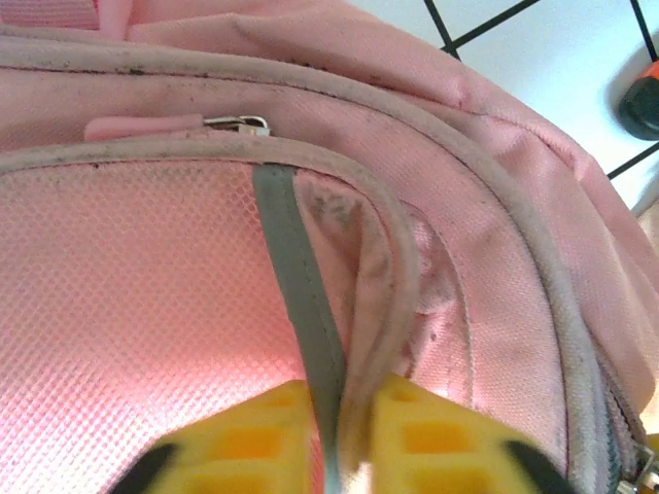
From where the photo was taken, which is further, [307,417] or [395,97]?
[395,97]

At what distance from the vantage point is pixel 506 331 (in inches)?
3.52

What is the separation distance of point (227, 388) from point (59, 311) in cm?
4.1

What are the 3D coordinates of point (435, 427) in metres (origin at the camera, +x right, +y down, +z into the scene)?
(0.019, 0.031, 0.072)

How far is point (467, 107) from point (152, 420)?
4.18 inches

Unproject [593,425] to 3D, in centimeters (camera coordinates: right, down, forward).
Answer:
(5.8, 3.8, 8.8)

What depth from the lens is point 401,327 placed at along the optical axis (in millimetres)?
91

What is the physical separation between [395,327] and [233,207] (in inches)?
1.79

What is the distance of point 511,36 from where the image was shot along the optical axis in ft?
0.651

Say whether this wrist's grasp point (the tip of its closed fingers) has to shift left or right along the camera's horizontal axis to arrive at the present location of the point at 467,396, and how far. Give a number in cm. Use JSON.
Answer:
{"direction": "right", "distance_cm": 3.2}

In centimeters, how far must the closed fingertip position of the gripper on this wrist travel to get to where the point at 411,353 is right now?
2.1

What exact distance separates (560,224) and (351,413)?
0.216 ft

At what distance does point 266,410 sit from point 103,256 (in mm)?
51

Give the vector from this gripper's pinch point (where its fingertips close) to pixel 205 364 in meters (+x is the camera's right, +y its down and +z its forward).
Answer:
(-0.030, -0.008, 0.000)

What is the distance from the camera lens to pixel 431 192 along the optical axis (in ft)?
0.310

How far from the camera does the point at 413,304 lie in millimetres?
92

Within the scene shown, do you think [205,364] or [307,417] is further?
[205,364]

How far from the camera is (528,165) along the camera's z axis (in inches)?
3.92

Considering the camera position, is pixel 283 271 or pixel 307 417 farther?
pixel 283 271

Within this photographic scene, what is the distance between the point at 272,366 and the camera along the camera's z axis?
0.315 ft

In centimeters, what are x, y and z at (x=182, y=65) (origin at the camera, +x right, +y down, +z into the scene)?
(-3.3, -4.1, 9.1)

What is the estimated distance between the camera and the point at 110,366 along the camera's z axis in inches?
3.63

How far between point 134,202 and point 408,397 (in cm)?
7.2

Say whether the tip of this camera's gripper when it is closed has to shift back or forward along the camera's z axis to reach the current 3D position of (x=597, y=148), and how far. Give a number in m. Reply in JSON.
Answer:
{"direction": "forward", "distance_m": 0.120}

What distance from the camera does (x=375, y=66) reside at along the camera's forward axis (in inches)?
3.95
